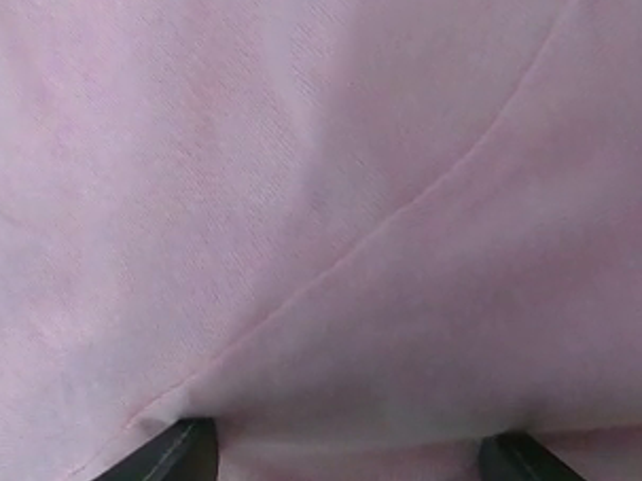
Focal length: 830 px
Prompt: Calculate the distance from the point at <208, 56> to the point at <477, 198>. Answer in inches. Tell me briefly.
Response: Around 2.2 in.

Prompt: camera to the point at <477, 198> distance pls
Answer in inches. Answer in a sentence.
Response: It's roughly 5.5 in from the lens.

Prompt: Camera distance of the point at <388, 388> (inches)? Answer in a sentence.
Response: The depth is 5.7 in.

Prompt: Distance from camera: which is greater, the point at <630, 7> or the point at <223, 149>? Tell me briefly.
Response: The point at <223, 149>.

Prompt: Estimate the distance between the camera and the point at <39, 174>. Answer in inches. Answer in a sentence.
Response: The camera is 6.9 in from the point at <39, 174>.

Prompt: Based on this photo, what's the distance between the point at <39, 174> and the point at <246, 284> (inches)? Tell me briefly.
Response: Close to 2.1 in.

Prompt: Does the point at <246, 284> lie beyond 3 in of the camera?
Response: Yes.

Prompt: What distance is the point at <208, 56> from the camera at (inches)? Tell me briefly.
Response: About 6.2 in from the camera.

